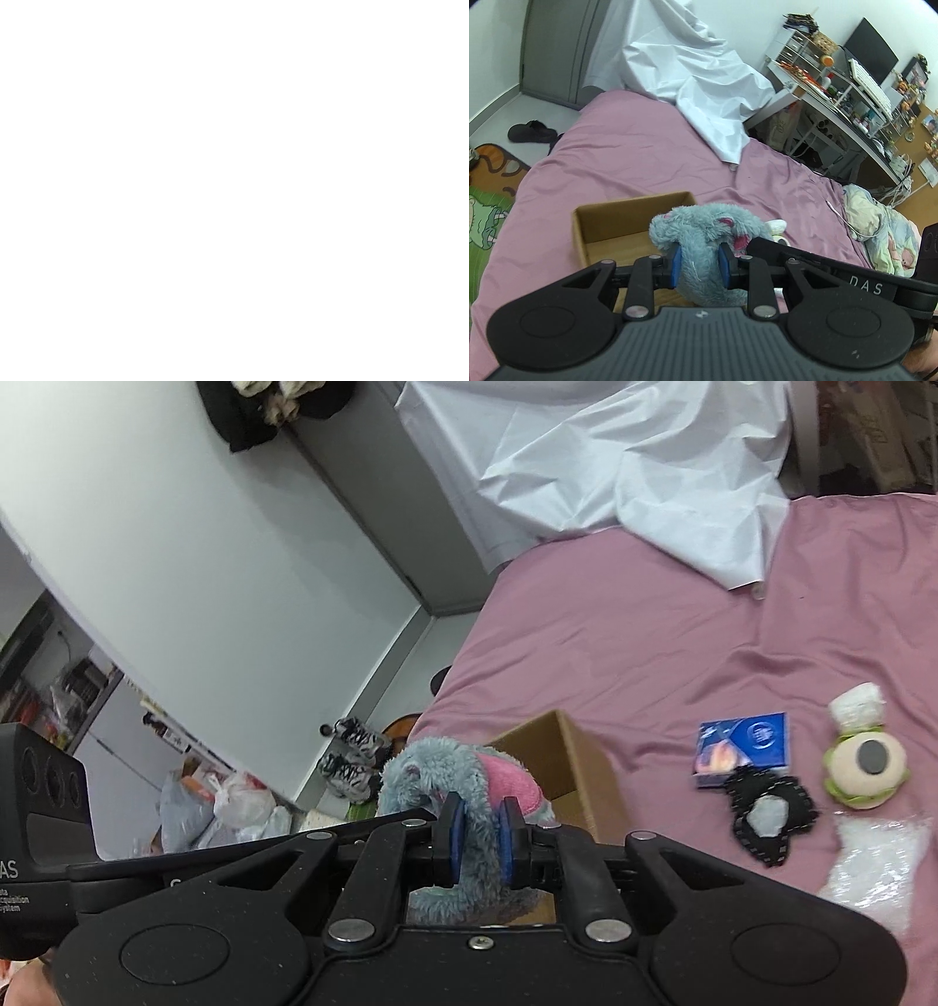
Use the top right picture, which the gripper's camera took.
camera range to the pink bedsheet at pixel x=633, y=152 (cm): 42.5
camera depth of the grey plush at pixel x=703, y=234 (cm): 15.1
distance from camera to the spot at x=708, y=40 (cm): 69.7
